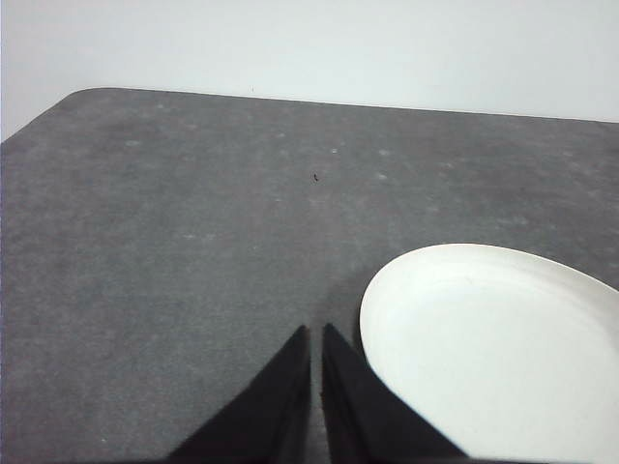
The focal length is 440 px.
How far does the hand have to reach forward to get level with the white plate at (495,338)? Report lengths in mm. No need to be exact.

150

Is the gripper to the left of the white plate at (495,338) in the image?

yes

In the wrist-mounted camera's picture, how far above or below the tool's aim does the white plate at (495,338) appear? Report lengths in mm. No need to be exact. Use signs: + is up.

-101

